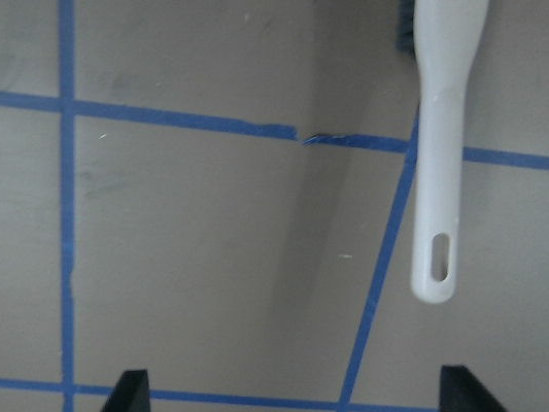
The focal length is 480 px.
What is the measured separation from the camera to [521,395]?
435 millimetres

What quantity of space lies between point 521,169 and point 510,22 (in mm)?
104

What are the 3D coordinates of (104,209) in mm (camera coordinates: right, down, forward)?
(-123, 3, 340)

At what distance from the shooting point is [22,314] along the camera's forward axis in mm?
371

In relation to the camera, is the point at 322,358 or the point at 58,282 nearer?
the point at 58,282

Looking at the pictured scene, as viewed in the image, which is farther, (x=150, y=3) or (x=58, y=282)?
(x=58, y=282)

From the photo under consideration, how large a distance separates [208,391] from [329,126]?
0.252m

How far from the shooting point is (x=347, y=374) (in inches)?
16.33

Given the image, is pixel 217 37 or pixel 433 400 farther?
pixel 433 400

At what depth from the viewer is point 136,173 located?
1.087ft

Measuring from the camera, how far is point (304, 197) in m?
0.347

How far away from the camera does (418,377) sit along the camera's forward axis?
42.1 cm

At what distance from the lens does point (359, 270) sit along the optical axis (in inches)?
14.74

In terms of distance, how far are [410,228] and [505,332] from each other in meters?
0.136

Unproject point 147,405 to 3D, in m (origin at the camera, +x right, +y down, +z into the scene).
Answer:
(-0.038, 0.060, 0.143)

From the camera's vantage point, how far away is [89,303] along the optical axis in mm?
371

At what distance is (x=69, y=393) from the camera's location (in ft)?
1.331

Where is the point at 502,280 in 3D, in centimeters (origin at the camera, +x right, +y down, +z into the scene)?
(18.2, 6.0, 38.6)

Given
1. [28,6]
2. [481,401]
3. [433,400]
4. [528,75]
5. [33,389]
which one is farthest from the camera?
[433,400]

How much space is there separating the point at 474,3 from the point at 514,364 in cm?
31.4

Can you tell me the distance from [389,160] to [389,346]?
16.6 cm

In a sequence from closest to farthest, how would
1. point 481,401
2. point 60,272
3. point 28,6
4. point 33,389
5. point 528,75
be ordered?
1. point 481,401
2. point 28,6
3. point 528,75
4. point 60,272
5. point 33,389

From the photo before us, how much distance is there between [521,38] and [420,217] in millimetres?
145
